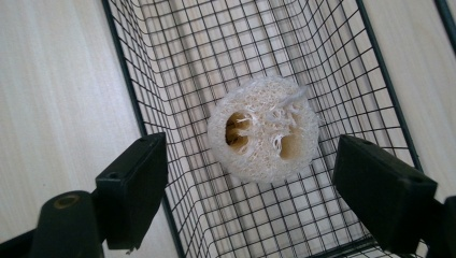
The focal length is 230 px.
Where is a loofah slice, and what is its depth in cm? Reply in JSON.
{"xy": [264, 129], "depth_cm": 13.0}
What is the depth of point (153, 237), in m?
0.205
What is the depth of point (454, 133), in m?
0.211
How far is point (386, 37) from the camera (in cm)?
21.5
